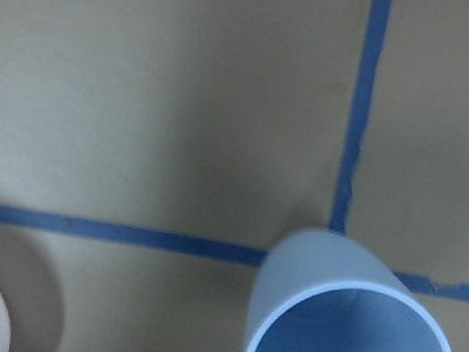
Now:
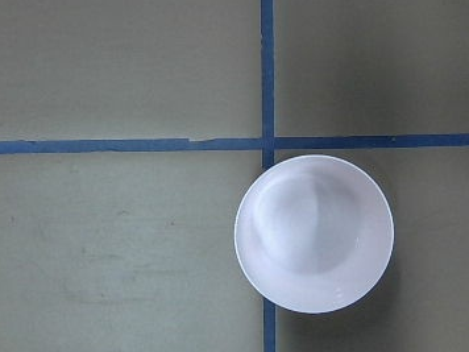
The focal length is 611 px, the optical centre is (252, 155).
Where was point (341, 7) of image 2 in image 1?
[183, 49]
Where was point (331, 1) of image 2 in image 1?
[170, 38]
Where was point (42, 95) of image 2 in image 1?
out of view
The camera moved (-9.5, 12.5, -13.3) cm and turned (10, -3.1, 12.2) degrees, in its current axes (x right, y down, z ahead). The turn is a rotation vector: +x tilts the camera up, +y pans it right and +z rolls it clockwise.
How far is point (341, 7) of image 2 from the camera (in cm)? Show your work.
In image 1: (183, 49)
Lens distortion: small
Without the rotation = (183, 49) rotated by (-10, 3.1, -12.2) degrees = (208, 169)
Shift in y = 169 − 7 = 162 px
Pixels from centre = 169 − 155 = 14 px
Depth = (focal length × move down − pixels from centre × move ahead) / shift = (611 × 12.5 − 14 × (-13.3)) / 162 = (7637.5 − (-186.2)) / 162 = 7823.7 / 162 = 48.3 cm
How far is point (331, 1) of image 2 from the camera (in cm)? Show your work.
In image 1: (170, 38)
Lens distortion: small
Without the rotation = (170, 38) rotated by (-10, 3.1, -12.2) degrees = (193, 162)
Shift in y = 162 − 1 = 161 px
Pixels from centre = 162 − 155 = 7 px
Depth = (focal length × move down − pixels from centre × move ahead) / shift = (611 × 12.5 − 7 × (-13.3)) / 161 = (7637.5 − (-93.1)) / 161 = 7730.6 / 161 = 48.0 cm
